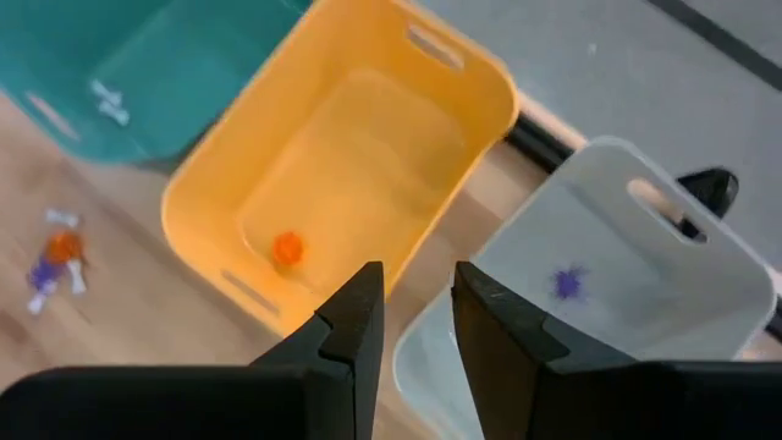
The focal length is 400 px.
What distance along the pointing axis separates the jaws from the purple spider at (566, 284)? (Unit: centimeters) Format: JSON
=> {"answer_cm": 16}
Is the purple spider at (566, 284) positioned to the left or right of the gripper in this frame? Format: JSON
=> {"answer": "right"}
